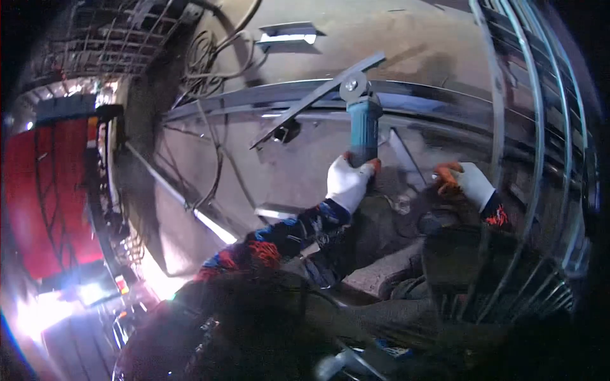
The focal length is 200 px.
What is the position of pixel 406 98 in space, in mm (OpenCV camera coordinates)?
(287, -253, 428)

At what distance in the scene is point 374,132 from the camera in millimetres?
392

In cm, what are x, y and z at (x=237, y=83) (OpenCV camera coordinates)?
(-28.2, -49.2, 75.3)

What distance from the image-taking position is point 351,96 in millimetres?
386

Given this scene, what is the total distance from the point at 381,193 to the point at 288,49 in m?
0.623

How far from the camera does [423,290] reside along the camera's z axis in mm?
420

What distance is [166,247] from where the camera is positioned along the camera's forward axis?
1586mm

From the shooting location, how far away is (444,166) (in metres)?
0.324

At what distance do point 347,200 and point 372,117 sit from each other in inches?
7.70

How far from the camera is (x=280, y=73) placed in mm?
657

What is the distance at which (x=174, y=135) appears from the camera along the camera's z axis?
42.77 inches

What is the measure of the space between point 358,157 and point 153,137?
171.9cm

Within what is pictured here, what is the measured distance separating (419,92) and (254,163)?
0.642 m

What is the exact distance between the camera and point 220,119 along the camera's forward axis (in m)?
0.836

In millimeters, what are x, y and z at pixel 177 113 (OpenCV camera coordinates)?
(-820, -526, 1038)

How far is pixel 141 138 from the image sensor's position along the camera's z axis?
1.495 meters

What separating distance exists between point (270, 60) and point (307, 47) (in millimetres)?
171
